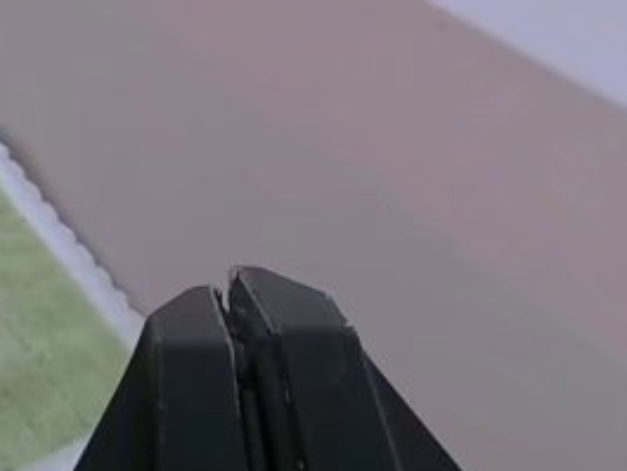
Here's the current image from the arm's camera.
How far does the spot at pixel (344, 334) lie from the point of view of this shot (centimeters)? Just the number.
7.8

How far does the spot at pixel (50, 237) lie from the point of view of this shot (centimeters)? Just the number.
26.8

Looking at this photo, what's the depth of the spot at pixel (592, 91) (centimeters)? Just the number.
46.3

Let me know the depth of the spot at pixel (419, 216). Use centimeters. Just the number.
33.4

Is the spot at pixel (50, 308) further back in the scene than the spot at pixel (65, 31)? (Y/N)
N.

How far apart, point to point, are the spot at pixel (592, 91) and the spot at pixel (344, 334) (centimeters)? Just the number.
41.1

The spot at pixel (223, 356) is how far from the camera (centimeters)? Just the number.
7.5

